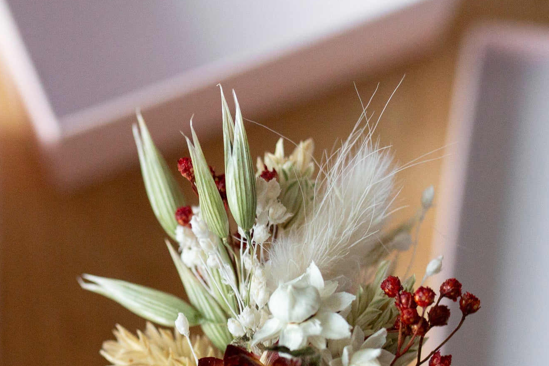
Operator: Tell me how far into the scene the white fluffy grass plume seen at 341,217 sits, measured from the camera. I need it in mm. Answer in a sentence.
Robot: The estimated depth of the white fluffy grass plume seen at 341,217 from the camera is 222mm.
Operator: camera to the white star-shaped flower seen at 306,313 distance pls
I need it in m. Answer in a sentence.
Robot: The white star-shaped flower seen at 306,313 sits 0.204m from the camera.
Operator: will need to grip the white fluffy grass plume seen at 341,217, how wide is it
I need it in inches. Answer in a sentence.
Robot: The span of the white fluffy grass plume seen at 341,217 from edge to edge is 0.6in.
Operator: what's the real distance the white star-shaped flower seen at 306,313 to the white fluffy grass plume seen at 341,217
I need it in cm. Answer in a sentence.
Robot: The 3D distance between the white star-shaped flower seen at 306,313 and the white fluffy grass plume seen at 341,217 comes to 2.7cm.
